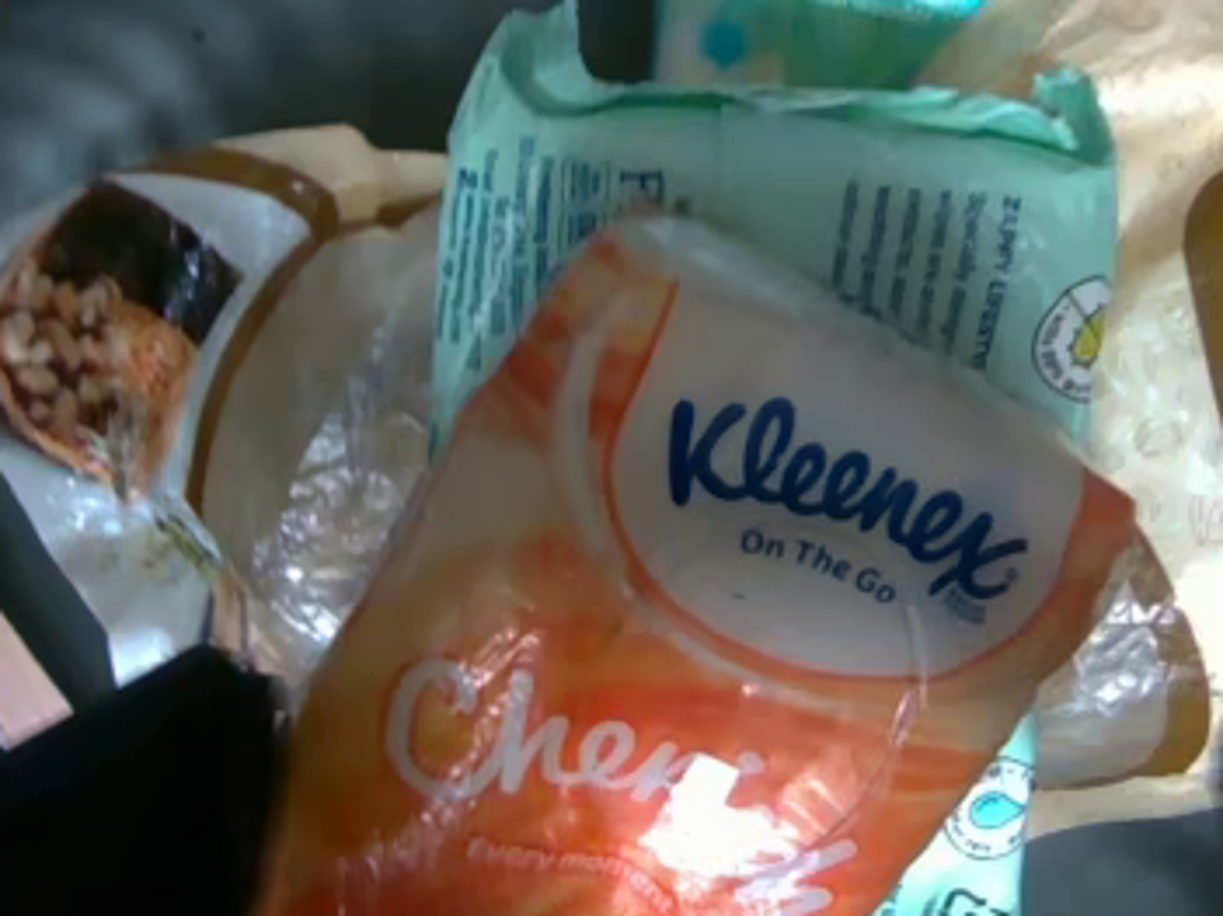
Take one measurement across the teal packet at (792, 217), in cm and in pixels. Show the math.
Actual size ≈ 6.5 cm
Opposite edges: (444, 217), (1113, 217)
Size in pixels = 1113 − 444 = 669 px
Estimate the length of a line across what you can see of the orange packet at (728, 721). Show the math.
Actual size ≈ 4.7 cm
Opposite edges: (398, 534), (928, 835)
Size in pixels = √((928 − 398)² + (835 − 534)²) = 610 px
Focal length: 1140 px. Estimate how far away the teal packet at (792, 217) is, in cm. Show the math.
Depth = focal length × actual size / size in pixels = 1140 × 6.5 / 669 = 11.1 cm
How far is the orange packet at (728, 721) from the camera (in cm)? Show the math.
Depth = focal length × actual size / size in pixels = 1140 × 4.7 / 610 = 8.8 cm
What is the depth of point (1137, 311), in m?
0.13
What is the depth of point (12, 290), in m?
0.14
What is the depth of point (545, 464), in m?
0.08
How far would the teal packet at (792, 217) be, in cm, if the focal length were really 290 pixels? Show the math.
Depth = focal length × actual size / size in pixels = 290 × 6.5 / 669 = 2.8 cm
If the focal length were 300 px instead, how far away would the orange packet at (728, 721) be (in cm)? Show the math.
Depth = focal length × actual size / size in pixels = 300 × 4.7 / 610 = 2.3 cm
